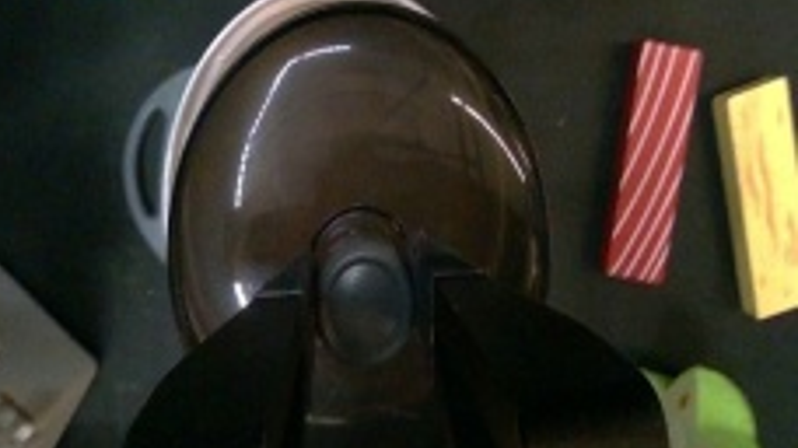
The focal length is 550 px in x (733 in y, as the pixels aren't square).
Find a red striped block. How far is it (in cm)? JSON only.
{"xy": [666, 78], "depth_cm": 22.8}
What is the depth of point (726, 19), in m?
0.235
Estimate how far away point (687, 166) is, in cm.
24.4
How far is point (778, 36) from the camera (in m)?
0.236
